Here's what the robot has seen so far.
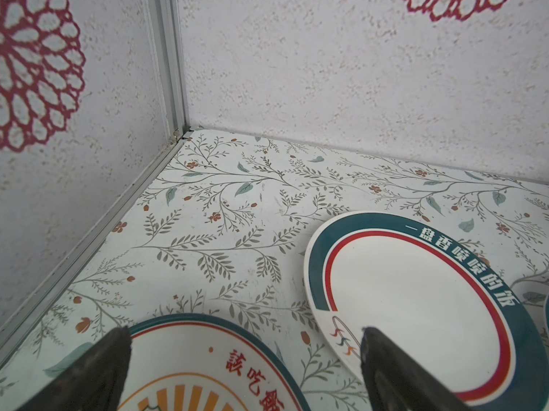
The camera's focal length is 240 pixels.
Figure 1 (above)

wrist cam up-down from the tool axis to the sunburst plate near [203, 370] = down 3.6 in
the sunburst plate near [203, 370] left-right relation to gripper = left
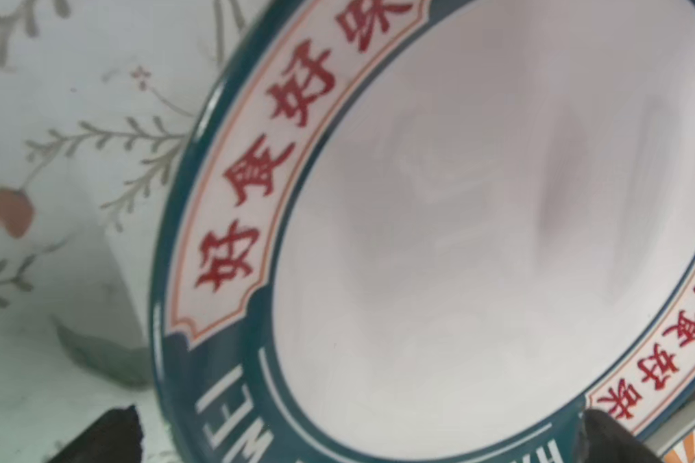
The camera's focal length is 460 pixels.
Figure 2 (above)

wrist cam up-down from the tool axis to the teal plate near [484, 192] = up 1.4 in
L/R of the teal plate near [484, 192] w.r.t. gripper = right
